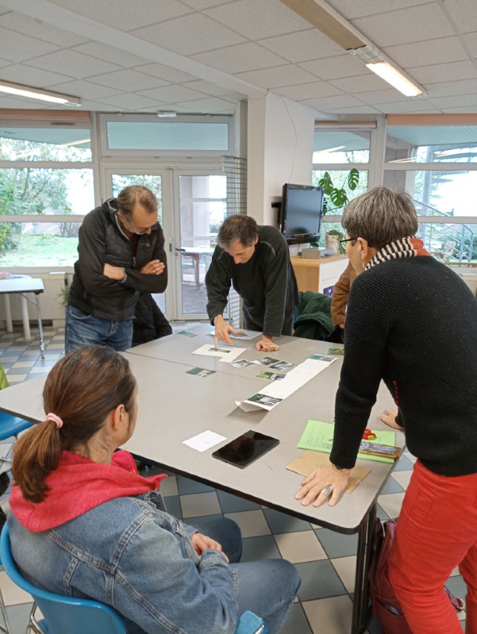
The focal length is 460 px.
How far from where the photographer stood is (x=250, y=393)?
2002 millimetres

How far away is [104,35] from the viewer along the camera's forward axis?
319 cm

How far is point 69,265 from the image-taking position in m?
6.49

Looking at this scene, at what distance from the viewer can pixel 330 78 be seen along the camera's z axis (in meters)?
4.30

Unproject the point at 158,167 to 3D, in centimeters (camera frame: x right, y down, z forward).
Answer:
(-104, -195, 609)

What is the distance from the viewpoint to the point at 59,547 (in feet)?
2.82

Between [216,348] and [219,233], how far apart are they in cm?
64

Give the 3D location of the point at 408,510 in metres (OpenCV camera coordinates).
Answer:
(0.45, 0.51, 1.23)

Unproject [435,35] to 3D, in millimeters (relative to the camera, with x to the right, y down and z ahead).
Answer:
(1381, -1971, 3256)

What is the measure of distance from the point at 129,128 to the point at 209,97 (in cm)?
152

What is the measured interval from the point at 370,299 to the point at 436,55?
3.45m

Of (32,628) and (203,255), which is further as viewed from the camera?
(203,255)

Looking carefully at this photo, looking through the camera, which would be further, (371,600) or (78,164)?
(78,164)

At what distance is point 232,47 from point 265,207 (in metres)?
1.86

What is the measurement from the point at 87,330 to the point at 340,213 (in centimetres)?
484

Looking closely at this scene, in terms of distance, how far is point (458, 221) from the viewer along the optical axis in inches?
252

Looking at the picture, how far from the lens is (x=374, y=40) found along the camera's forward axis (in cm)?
336

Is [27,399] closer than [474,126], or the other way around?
[27,399]

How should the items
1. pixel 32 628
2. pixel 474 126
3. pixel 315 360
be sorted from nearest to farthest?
pixel 32 628
pixel 315 360
pixel 474 126

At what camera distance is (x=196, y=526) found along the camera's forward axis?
4.88 feet

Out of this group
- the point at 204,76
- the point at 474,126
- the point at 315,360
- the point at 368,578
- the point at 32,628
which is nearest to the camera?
the point at 32,628

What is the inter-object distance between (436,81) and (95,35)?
310 centimetres

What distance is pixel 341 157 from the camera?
6.44 meters
